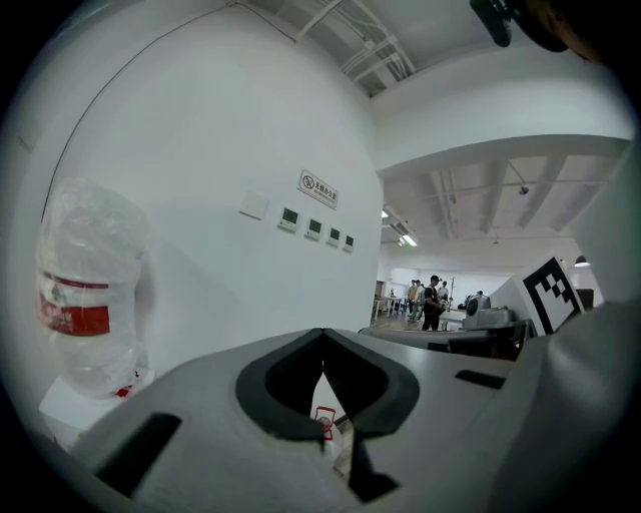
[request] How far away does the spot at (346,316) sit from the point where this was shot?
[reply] 84.5 centimetres
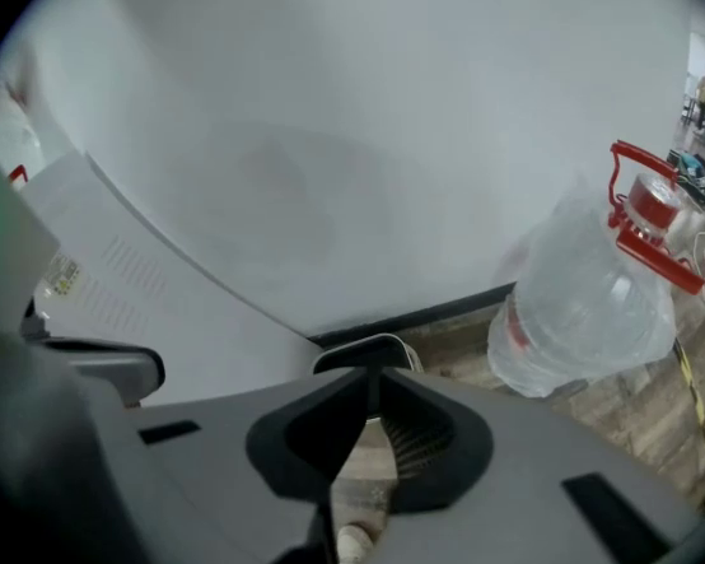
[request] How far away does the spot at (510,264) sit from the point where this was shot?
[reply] 37.8 centimetres
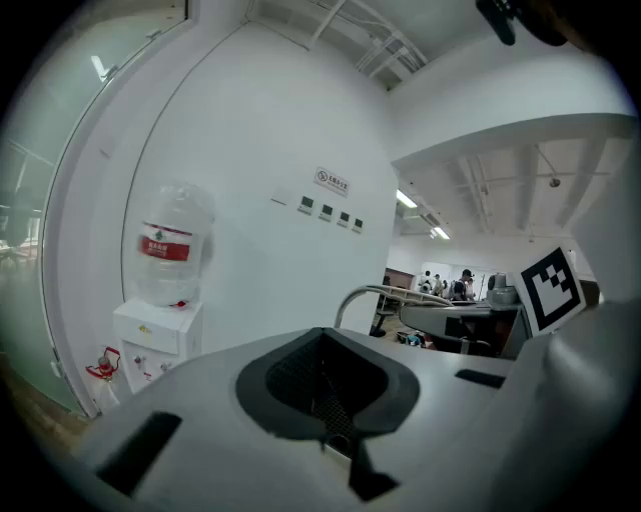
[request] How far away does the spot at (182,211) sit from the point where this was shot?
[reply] 37.2 centimetres
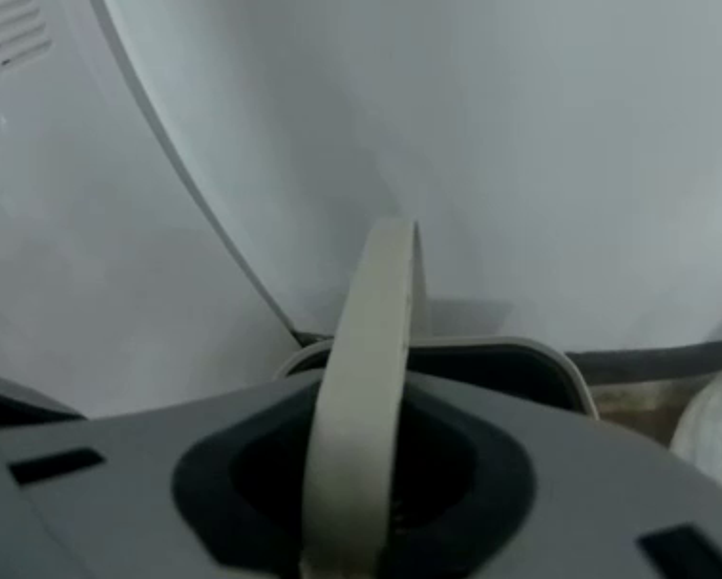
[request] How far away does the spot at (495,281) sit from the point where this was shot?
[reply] 26.0 centimetres
